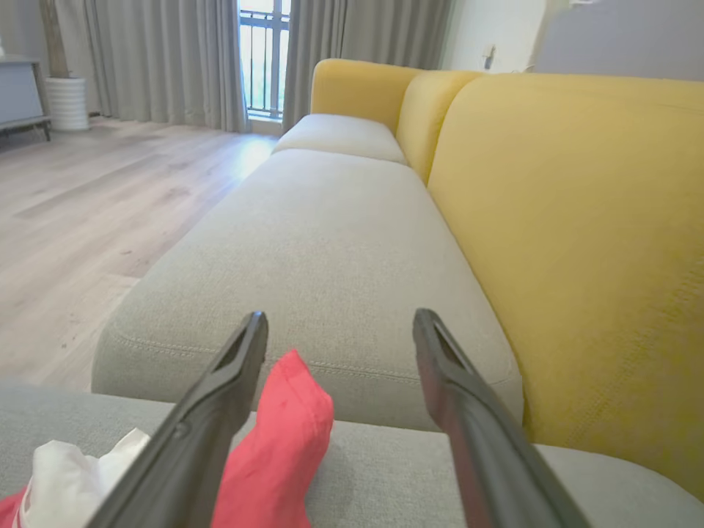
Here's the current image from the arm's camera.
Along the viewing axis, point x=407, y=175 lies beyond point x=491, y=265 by 53.3 cm.
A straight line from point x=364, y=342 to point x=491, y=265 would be 34.8 cm long.
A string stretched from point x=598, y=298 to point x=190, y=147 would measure 283.3 cm.
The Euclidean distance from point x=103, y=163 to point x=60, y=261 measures 122.6 cm.
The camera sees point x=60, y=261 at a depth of 112.3 cm.
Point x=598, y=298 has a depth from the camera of 40.4 cm.
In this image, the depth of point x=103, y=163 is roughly 207.9 cm.
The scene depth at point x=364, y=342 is 43.9 cm.
